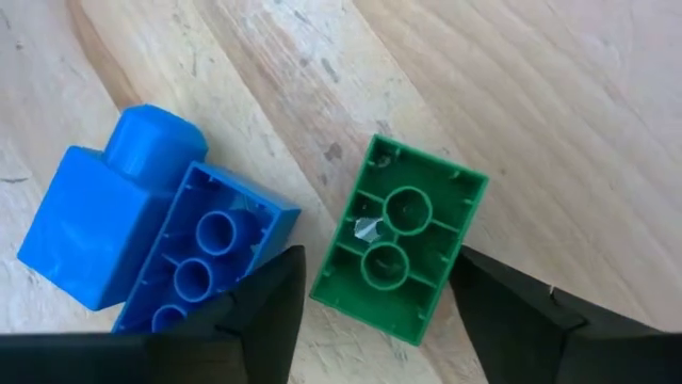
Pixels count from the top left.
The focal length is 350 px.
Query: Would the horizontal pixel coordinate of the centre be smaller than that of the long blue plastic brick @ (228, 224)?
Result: no
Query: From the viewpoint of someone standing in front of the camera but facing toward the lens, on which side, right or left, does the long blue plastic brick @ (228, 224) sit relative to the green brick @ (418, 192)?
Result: right
